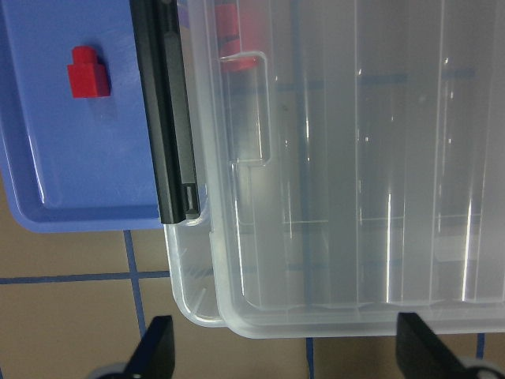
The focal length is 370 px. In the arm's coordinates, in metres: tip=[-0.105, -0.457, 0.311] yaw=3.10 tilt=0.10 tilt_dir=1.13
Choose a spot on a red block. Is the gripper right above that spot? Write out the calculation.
Red block: at (87, 73)
Spot straight below the gripper: (275, 184)
Offset right in the picture ~ -0.214 m
Offset up in the picture ~ 0.139 m
Picture right, in the arm's axes = (cos(yaw), sin(yaw)) = (cos(3.10), sin(3.10)) = (-0.999, 0.042)
Picture up, in the arm's axes = (-sin(yaw), cos(yaw)) = (-0.042, -0.999)
Move = offset right * picture right + offset up * picture up = -0.214 * (-0.999, 0.042) + 0.139 * (-0.042, -0.999) = (0.208, -0.148) m
Goal = tip + move = (-0.105, -0.457) + (0.208, -0.148) = (0.103, -0.605) m
Distance to move = sqrt(0.208**2 + (-0.148)**2) = 0.255 m
Lined up (within 0.02 m)? 0.255 >= 0.02, so no
